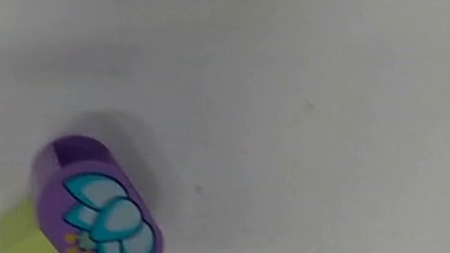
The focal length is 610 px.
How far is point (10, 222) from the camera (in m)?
0.26
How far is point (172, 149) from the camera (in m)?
0.27
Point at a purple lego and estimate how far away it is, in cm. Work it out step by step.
Pixel: (92, 213)
Opposite edges: (52, 243), (132, 186)
Apparent span = sqrt((132 - 52)^2 + (243 - 186)^2) = 98 px
Actual span ≈ 3.9 cm
Distance = focal length * actual span / apparent span = 610 * 3.9 / 98 = 24.3 cm
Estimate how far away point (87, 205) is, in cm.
23.8
